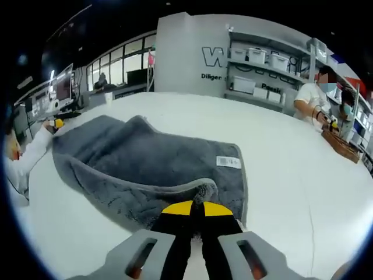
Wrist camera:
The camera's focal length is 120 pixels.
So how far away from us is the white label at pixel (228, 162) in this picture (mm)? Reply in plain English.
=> From the viewpoint of this photo, the white label at pixel (228, 162) is 246 mm away.
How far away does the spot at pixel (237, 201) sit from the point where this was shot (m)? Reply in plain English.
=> Seen from the camera, the spot at pixel (237, 201) lies at a depth of 0.165 m.
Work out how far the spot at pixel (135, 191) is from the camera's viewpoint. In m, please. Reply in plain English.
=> The camera sees the spot at pixel (135, 191) at a depth of 0.141 m.
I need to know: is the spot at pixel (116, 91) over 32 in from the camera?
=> Yes.
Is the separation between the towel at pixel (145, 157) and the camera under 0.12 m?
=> No.
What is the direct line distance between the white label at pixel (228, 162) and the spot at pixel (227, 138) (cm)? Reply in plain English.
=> Going straight from the white label at pixel (228, 162) to the spot at pixel (227, 138) covers 11.7 cm.
